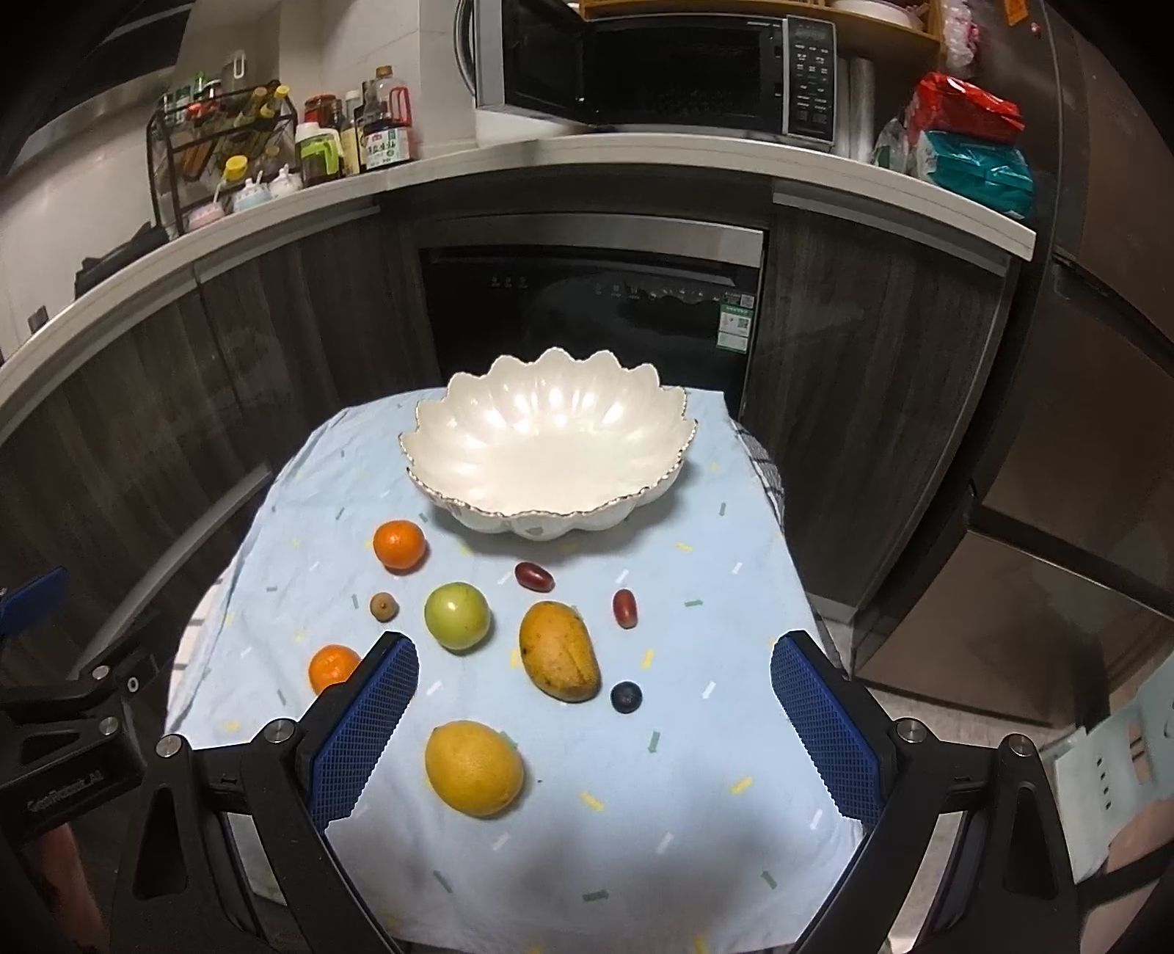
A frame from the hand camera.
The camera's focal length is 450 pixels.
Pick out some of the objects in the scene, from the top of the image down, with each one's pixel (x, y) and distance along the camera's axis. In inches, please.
1. white scalloped bowl: [555, 444]; 19.5 in
2. small brown longan: [384, 607]; 12.9 in
3. green round fruit: [457, 614]; 11.7 in
4. dark blueberry: [626, 697]; 11.0 in
5. yellow lemon: [472, 768]; 8.2 in

